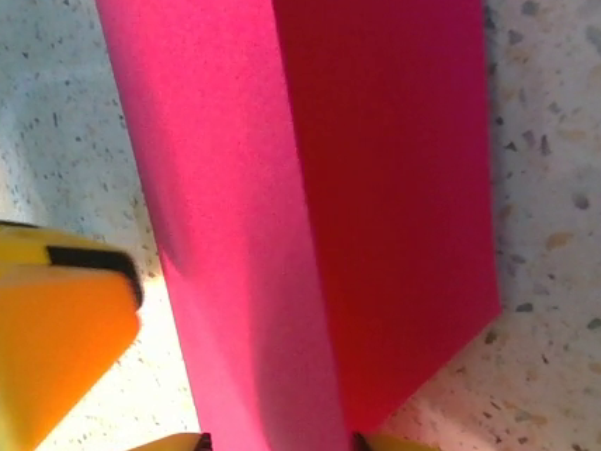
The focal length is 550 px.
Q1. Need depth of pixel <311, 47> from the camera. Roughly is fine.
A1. 6 cm

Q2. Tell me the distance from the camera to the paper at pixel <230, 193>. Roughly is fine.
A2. 8 cm

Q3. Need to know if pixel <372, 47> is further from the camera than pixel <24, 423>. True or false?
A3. false

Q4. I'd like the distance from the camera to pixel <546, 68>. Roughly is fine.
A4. 8 cm

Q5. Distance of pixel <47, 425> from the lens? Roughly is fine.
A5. 10 cm

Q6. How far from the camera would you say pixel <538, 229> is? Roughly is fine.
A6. 8 cm

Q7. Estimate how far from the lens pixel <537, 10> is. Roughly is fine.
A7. 8 cm

